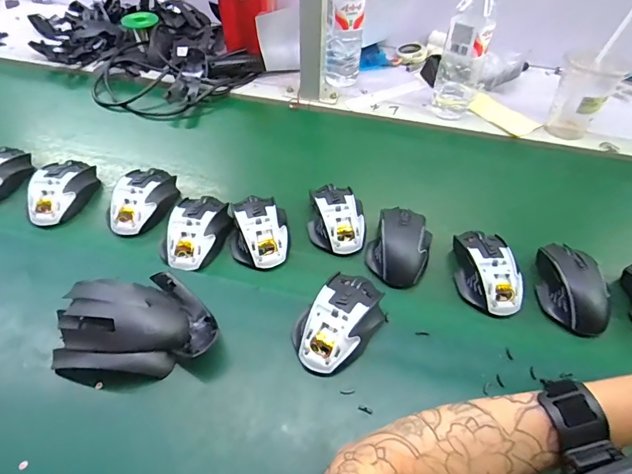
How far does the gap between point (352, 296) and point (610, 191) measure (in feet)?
1.73

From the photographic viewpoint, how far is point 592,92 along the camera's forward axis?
0.71 metres

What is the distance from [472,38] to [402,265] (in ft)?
1.26

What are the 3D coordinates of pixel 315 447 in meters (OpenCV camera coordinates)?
(-0.001, 0.189, 0.378)

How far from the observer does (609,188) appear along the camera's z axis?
0.69 m

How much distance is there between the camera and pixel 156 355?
1.362 ft

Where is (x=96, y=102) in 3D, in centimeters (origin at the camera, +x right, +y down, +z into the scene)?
(-39.4, -24.1, 75.3)

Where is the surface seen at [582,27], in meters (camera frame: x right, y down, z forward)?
(0.458, -0.360, 0.719)

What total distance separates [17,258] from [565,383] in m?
0.59

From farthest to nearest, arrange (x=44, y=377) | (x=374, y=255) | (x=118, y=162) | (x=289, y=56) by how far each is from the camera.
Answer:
(x=289, y=56) > (x=118, y=162) > (x=374, y=255) > (x=44, y=377)

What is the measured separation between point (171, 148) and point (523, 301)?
0.54 meters

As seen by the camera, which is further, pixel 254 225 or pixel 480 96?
pixel 480 96

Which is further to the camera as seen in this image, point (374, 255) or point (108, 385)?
point (374, 255)

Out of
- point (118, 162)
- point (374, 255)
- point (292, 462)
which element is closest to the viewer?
point (292, 462)

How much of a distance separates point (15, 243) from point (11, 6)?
83.9cm

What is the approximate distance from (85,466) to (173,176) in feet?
1.22

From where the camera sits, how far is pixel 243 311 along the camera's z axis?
0.47 meters

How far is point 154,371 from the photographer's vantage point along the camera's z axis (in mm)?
411

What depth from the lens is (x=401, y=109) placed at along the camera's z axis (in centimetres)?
74.5

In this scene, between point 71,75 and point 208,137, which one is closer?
point 208,137

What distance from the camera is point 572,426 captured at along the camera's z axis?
297 millimetres

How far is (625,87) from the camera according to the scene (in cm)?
82.7

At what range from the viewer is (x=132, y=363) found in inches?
15.98
